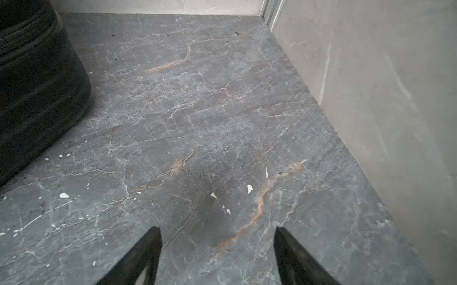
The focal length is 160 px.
Straight-line distance, gripper fingertips to the zipper track? Measure in m. 0.220
